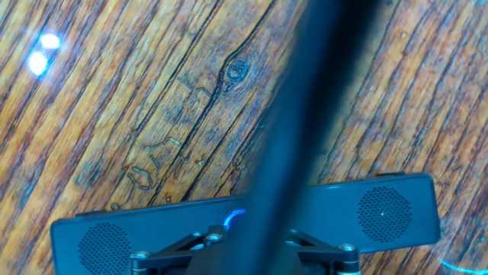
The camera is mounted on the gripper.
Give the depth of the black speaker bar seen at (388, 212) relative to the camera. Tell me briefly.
I'd say 28.5 cm.
